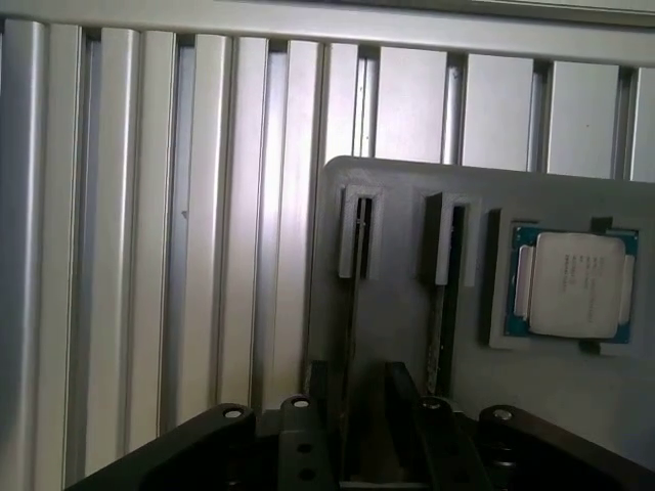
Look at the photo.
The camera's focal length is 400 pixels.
Input: Would the left-right distance between the ram seen at (x=351, y=306) and the processor chip seen at (x=574, y=285) start shrinking if the ram seen at (x=351, y=306) rolled toward the left of the picture? Return JSON.
Output: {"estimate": "no"}
Input: If the arm is centered on the ram seen at (x=351, y=306) and needs to be centered on the processor chip seen at (x=574, y=285), does it move right or left in the camera view? Return JSON.
Output: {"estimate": "right"}
